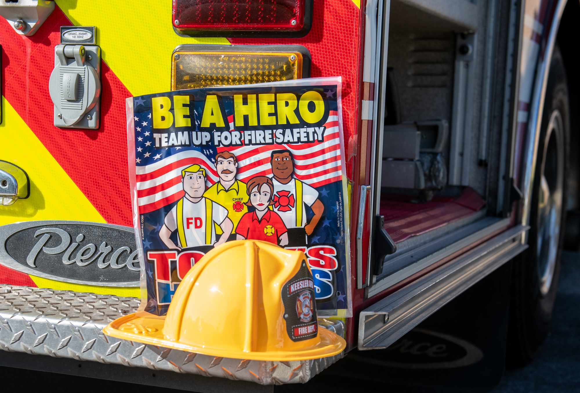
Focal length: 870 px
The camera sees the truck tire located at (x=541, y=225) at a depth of 237.7 centimetres.
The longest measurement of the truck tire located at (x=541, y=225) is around 85.6 centimetres.
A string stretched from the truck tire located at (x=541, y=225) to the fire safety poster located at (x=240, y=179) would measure 141.8 centimetres.
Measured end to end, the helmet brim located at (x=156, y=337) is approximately 30.5 centimetres.
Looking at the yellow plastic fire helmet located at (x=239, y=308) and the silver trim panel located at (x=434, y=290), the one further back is the silver trim panel.
